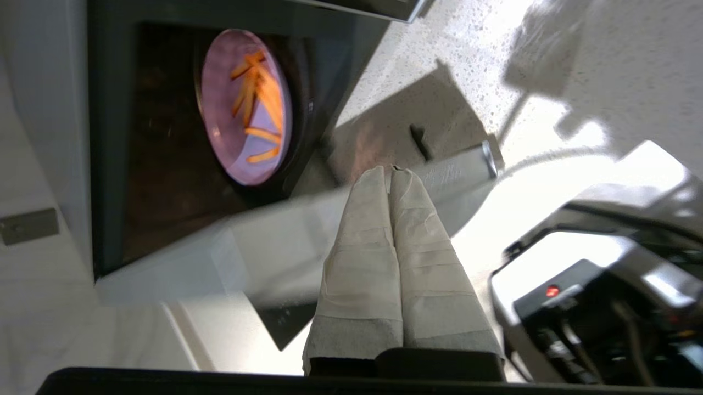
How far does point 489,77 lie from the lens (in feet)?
1.030

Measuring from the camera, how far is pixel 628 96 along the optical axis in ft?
0.826

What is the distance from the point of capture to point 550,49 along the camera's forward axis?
27.7 centimetres

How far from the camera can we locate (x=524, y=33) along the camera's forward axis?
285mm

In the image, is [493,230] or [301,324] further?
[301,324]

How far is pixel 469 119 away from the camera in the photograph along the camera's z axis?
338 mm

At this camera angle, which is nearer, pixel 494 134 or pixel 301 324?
pixel 494 134

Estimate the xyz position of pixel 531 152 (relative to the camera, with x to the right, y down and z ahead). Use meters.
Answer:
(0.156, -0.042, 0.308)

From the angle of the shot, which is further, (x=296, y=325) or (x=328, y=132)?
(x=296, y=325)

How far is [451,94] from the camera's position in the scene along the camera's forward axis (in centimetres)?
34.2

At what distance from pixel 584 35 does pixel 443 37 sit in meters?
0.116

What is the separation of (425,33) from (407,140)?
0.359ft

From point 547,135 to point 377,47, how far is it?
19.7 cm

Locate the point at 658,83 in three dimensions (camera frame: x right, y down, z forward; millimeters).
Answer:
(210, -80, 239)

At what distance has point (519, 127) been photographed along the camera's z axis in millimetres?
308

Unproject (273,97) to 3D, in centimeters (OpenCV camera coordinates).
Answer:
(-10.1, -12.9, 44.5)

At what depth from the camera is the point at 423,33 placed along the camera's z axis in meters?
0.343

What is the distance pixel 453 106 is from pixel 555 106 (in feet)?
0.298

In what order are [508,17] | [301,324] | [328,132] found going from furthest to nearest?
[301,324] → [328,132] → [508,17]

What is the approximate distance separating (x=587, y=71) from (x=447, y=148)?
13.5 centimetres

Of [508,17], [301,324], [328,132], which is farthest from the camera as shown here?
[301,324]

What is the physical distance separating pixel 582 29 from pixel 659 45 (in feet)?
0.161

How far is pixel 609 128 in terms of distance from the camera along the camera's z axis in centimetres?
26.4
